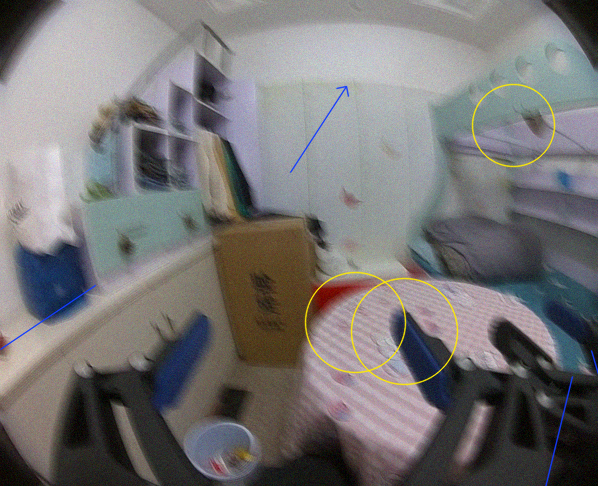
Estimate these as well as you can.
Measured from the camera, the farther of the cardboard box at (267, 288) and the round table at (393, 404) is the cardboard box.
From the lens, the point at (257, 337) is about 119.7 cm away.
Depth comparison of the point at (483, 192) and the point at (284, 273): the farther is the point at (483, 192).
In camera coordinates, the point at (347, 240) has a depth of 172.9 cm.
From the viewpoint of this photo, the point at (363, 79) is 137.8 cm away.
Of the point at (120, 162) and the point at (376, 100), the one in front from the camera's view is the point at (120, 162).
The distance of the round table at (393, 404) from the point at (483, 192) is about 203.5 cm.
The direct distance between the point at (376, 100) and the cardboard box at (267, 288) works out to 154.0 cm.
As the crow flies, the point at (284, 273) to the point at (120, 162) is 86.0 cm.
